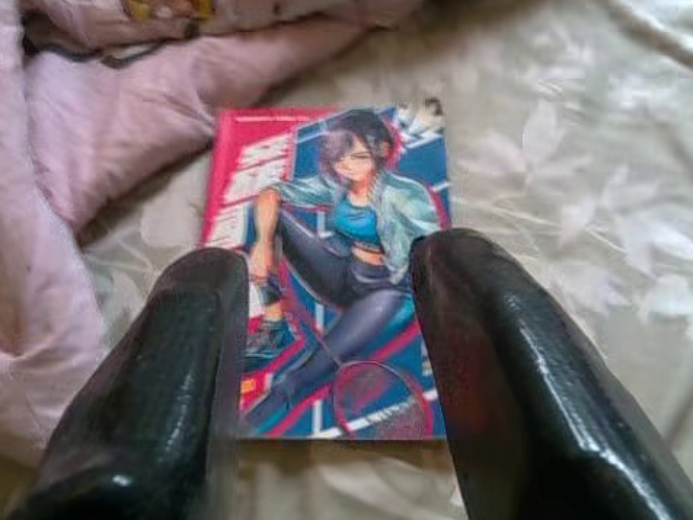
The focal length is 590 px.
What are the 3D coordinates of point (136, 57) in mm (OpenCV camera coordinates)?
(-144, -138, 388)

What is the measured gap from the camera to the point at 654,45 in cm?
39.6

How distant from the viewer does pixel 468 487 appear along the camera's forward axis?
3.24 inches

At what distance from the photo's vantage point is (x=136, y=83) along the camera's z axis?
374mm

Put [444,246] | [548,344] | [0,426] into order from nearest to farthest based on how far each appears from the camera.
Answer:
[548,344] → [444,246] → [0,426]

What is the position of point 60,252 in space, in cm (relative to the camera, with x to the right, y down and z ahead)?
(-15.1, -0.4, 30.3)

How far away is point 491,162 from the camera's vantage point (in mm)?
361

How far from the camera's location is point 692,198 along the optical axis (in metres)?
0.34

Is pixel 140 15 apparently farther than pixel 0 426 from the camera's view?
Yes

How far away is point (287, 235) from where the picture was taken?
33.8 cm

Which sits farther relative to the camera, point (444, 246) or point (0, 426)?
point (0, 426)

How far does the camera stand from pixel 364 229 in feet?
1.10

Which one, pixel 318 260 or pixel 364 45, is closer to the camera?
pixel 318 260

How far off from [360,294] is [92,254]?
16.4 centimetres

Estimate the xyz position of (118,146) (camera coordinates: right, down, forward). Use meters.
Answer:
(-0.142, -0.071, 0.356)

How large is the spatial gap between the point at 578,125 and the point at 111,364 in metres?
0.37

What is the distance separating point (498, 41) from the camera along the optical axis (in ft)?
1.33

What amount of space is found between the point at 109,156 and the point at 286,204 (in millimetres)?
114

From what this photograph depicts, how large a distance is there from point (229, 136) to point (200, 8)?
0.308 feet

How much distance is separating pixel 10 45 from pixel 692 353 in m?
0.41

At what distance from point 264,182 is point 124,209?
0.09 meters

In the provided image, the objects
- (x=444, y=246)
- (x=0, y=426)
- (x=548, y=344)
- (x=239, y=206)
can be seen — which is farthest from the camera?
(x=239, y=206)

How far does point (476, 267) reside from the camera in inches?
3.15
